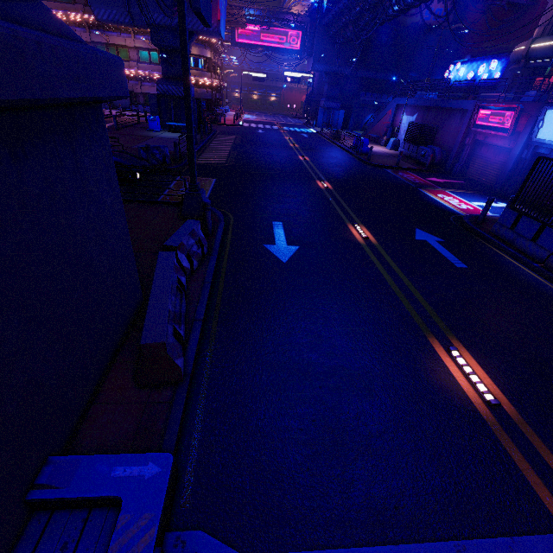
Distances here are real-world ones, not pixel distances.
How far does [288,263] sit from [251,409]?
14.5 ft

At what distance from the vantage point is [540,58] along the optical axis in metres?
20.4

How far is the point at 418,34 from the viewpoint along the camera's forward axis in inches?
1515

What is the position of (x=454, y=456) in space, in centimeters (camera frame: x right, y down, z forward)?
(244, 247, 379)

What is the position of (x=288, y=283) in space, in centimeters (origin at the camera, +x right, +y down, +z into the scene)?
(29, 18, 691)

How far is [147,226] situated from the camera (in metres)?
8.41

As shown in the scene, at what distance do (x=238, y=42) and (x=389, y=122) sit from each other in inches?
1598

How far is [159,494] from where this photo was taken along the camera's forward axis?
9.15 feet

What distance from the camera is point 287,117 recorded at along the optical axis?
5903cm

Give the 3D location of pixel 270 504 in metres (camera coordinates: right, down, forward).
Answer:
(-0.07, 2.61, 3.16)

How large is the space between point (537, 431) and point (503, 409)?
46 centimetres

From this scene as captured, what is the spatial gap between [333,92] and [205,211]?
147ft

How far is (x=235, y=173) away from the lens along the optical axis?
1561 cm

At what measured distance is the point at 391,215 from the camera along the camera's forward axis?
12031mm

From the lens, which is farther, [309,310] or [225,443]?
[309,310]

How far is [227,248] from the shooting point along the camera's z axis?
815cm

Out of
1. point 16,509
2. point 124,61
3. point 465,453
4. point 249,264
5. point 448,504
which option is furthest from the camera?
point 124,61

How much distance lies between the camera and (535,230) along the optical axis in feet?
30.2

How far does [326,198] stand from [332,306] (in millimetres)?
8290

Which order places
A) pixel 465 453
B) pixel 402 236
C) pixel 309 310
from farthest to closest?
pixel 402 236
pixel 309 310
pixel 465 453

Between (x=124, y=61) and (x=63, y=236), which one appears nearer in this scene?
(x=63, y=236)

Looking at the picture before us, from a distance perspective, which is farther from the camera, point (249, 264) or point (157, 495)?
point (249, 264)

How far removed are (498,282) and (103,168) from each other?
32.3ft
